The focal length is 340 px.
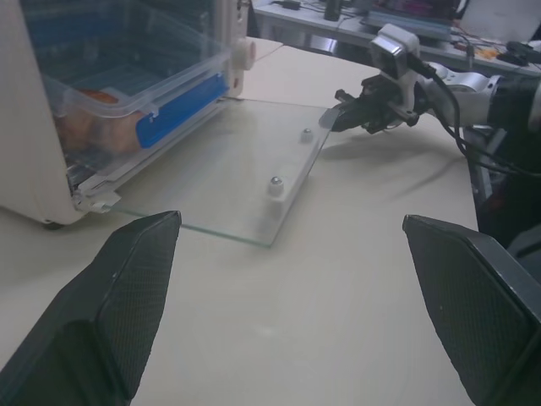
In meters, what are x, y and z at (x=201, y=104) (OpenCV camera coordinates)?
(-0.069, -0.100, 0.334)

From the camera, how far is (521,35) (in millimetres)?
1059

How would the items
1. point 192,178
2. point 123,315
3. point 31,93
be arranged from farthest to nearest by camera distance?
point 192,178 → point 31,93 → point 123,315

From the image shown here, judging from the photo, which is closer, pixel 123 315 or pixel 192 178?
pixel 123 315

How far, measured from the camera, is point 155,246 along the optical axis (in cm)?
8.0

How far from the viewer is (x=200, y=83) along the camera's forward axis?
0.33 m

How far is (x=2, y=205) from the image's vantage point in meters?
0.24

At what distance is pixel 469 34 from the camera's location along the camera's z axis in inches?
42.78

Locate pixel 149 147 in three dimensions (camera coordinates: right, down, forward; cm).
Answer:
(-9.4, -4.4, 25.9)

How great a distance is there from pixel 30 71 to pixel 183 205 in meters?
0.14

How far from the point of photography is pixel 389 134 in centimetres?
43.7

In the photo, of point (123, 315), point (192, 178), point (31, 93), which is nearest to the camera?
point (123, 315)

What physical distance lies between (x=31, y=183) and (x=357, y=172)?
0.951 ft

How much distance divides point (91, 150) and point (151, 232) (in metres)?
0.20

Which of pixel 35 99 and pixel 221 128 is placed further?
pixel 221 128

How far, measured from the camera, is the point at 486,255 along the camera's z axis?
69 millimetres

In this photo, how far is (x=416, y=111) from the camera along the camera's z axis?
404mm

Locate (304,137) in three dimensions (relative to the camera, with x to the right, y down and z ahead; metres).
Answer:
(0.041, -0.081, 0.403)

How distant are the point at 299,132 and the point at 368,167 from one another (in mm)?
95

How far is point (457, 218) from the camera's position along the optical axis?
0.33 metres

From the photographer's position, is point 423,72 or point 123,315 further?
point 423,72

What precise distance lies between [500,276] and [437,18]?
1217 millimetres

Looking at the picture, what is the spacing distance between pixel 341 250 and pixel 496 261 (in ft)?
0.66
